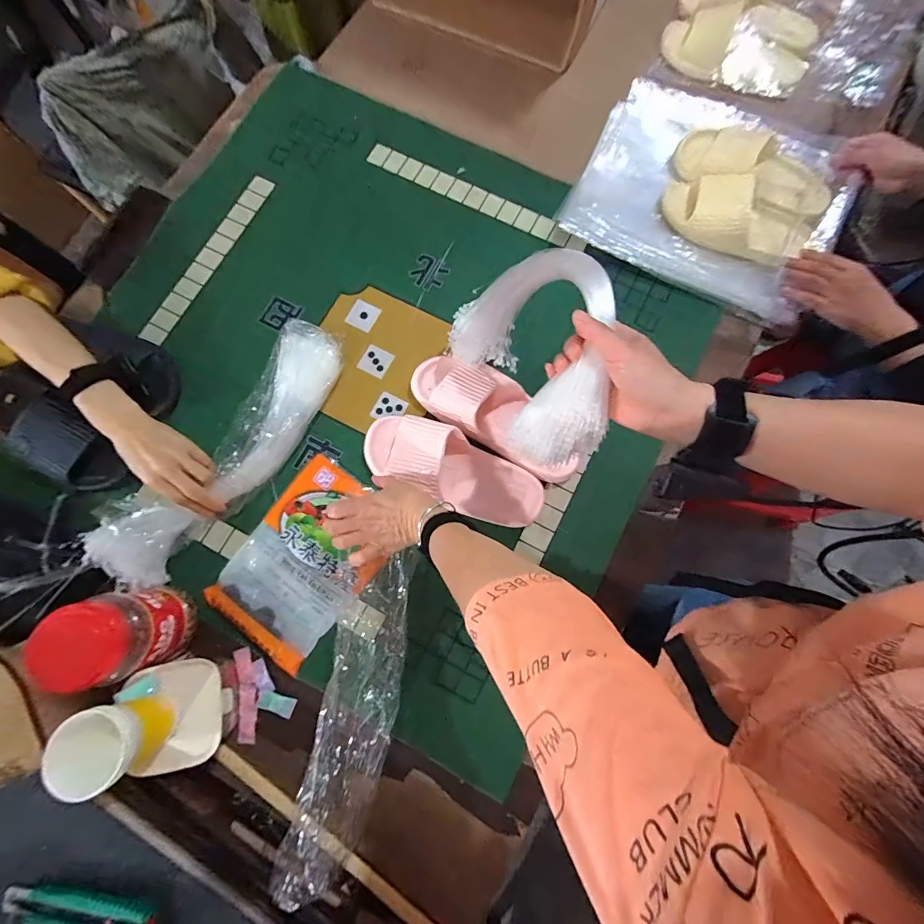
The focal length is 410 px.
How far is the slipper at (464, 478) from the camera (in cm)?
55.7
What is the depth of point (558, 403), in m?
0.40
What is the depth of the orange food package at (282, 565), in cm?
55.6
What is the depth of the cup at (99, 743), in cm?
42.4
